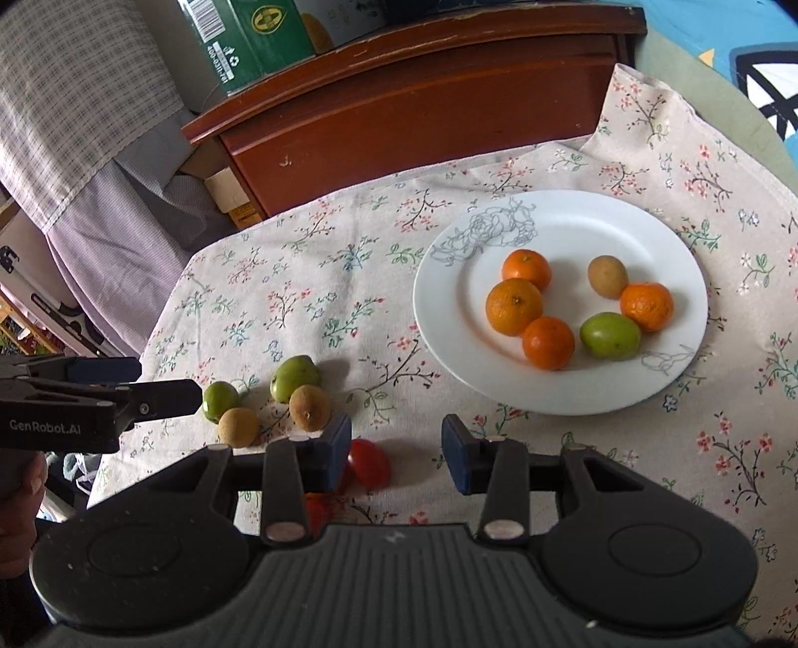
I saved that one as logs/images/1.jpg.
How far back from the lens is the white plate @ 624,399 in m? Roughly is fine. 0.16 m
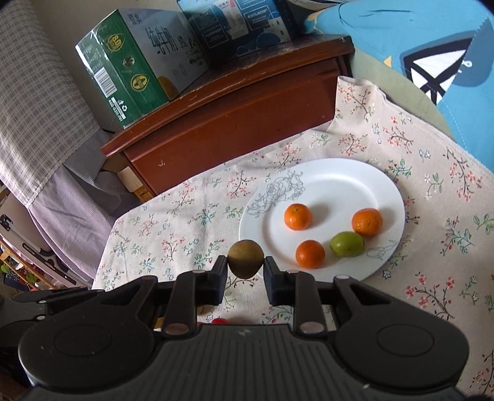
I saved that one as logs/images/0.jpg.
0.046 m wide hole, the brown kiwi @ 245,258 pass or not Yes
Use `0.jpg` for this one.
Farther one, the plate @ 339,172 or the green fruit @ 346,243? The plate
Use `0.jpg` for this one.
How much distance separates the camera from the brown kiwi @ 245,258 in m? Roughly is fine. 0.14 m
